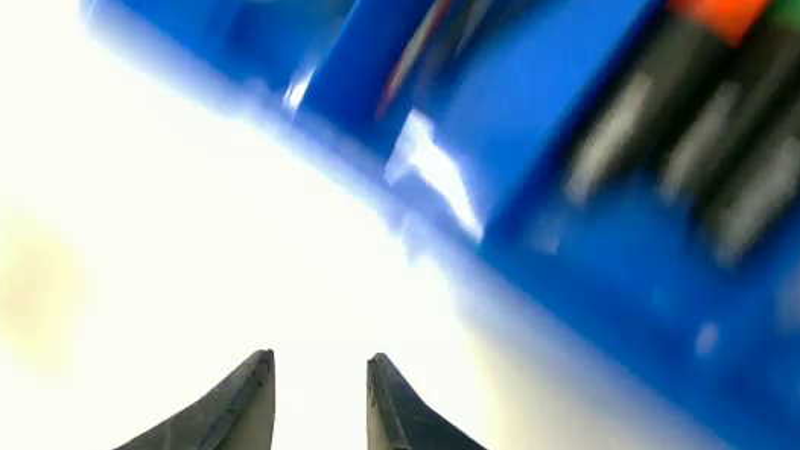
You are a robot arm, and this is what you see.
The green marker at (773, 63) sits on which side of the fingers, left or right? right
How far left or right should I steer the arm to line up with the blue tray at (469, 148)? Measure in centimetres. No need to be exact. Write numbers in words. right six centimetres
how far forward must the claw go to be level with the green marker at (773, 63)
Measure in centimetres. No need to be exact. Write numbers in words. ten centimetres
